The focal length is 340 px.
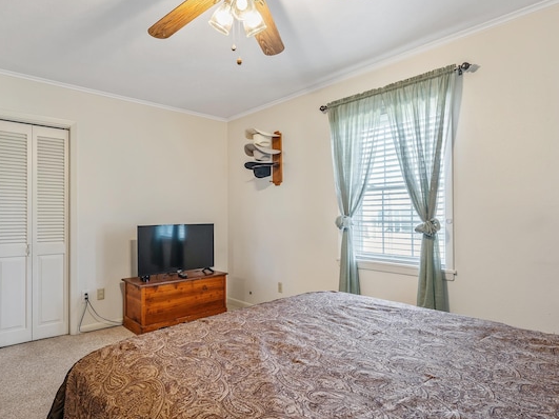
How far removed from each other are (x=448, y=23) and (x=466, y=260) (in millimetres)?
1710

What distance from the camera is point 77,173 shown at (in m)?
3.38

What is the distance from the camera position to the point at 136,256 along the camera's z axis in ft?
12.6

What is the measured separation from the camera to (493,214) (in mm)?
2426

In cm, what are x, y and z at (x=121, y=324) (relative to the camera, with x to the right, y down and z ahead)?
(-178, 130, 370)

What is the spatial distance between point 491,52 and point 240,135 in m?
2.89

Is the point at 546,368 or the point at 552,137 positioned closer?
the point at 546,368

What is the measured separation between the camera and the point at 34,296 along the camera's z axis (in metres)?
3.21

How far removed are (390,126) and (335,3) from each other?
1.13 meters

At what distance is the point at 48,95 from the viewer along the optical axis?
3.24 meters

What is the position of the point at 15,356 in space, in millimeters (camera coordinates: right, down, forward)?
(-2315, 1285, 2825)

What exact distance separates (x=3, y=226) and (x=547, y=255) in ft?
14.3

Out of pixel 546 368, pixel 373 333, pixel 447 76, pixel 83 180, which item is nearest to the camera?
pixel 546 368

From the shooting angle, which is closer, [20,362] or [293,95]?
[20,362]

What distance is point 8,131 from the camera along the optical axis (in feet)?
10.1

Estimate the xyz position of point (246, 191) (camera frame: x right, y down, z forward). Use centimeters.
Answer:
(-44, -24, 443)

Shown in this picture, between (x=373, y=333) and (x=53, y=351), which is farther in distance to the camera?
(x=53, y=351)

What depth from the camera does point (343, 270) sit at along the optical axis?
3176 mm

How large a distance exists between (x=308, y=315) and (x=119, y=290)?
2719mm

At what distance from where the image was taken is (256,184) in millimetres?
4286

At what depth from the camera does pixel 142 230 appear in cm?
345

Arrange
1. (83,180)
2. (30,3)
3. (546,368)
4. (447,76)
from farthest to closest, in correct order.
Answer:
(83,180) > (447,76) > (30,3) > (546,368)

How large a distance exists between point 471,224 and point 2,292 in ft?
13.4
